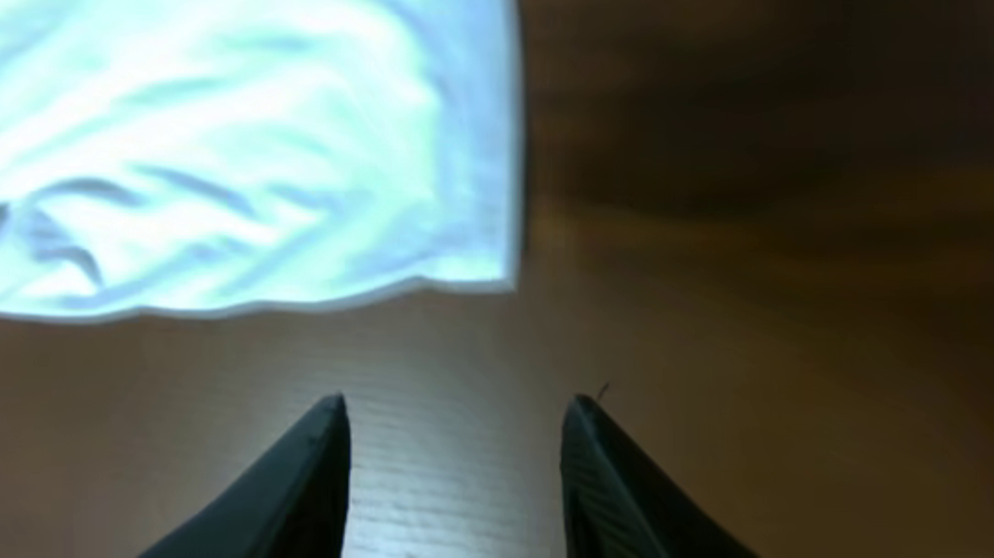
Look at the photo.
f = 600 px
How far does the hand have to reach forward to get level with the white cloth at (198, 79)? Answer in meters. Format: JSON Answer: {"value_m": 0.134}
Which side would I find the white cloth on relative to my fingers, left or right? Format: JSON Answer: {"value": "left"}
